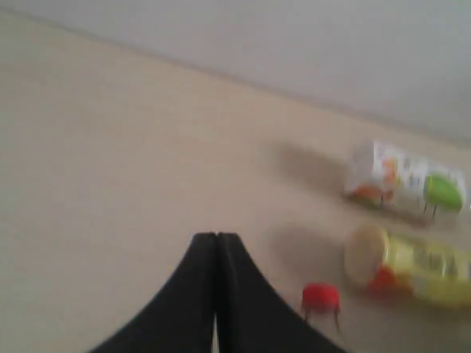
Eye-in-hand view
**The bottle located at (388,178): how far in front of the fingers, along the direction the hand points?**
Roughly 28.3 centimetres.

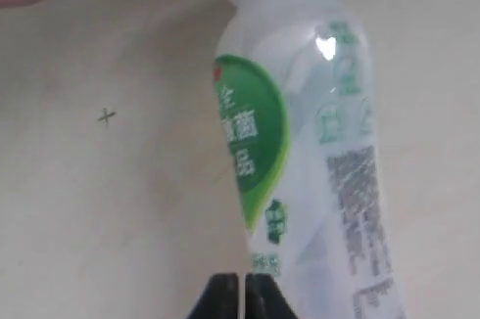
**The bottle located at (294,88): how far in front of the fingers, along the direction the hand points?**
Roughly 6.6 centimetres.

